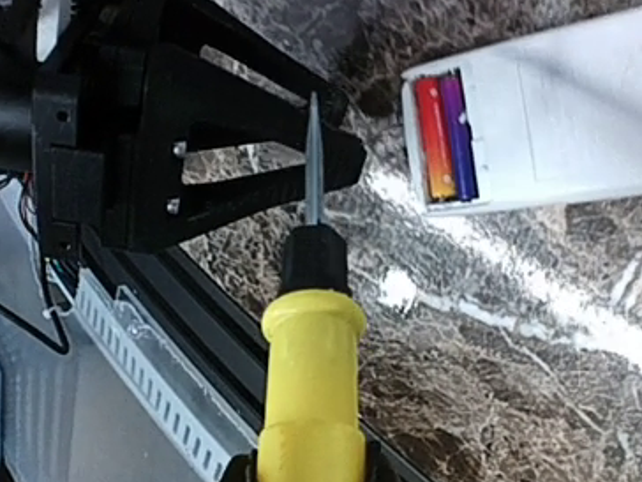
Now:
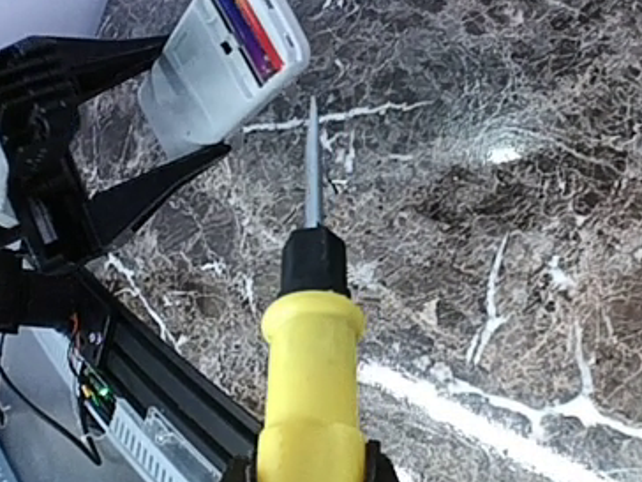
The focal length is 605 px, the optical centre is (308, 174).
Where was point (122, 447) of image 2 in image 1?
[91, 330]
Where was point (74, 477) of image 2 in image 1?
[44, 352]
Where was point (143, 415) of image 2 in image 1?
[113, 295]
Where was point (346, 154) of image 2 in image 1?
out of view
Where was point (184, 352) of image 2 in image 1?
hidden
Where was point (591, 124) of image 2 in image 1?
out of view
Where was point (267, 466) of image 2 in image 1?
on the gripper
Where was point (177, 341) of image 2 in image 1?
hidden
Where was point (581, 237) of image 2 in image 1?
out of view
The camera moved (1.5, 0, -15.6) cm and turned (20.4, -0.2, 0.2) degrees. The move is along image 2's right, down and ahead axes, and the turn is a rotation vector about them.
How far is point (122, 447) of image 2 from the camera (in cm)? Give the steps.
Same point in image 1: (91, 330)
Lens distortion: too large to triangulate
Estimated depth ~ 51.1 cm
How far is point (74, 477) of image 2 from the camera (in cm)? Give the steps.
Same point in image 1: (44, 352)
Lens distortion: too large to triangulate
Estimated depth ~ 56.9 cm
